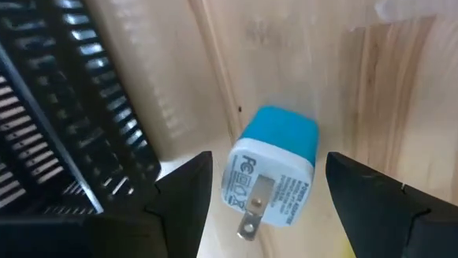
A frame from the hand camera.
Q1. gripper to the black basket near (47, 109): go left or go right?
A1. That's left.

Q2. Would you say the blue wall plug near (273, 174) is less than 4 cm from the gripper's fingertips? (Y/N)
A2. Y

